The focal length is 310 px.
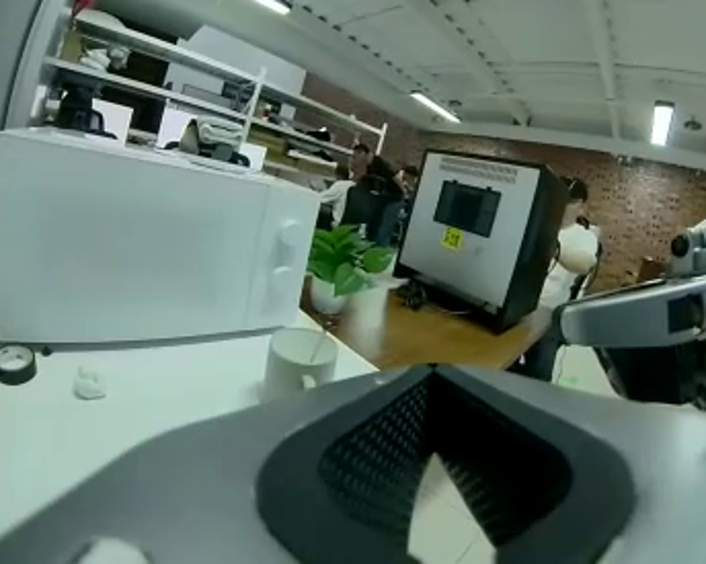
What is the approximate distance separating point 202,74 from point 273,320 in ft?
15.380

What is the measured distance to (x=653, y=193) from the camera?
293.9 cm

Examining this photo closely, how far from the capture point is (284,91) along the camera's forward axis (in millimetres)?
3047

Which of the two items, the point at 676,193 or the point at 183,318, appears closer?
the point at 183,318

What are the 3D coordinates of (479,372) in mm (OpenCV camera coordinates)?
(44, 34, 106)

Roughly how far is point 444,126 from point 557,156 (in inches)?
82.64

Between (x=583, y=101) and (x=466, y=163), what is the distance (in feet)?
12.707

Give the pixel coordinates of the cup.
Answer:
[302,359]

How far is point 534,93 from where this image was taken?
10.664ft

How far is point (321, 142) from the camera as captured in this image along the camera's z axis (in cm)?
353.9

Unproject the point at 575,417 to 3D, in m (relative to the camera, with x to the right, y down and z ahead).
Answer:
(0.051, 0.035, 0.062)

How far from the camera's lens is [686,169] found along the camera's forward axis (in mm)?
2554

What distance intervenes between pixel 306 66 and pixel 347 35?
721 millimetres

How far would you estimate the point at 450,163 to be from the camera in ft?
2.891

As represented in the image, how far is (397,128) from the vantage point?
5438 millimetres

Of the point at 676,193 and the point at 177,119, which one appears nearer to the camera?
the point at 177,119

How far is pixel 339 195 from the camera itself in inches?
121.01

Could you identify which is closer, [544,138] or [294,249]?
[294,249]
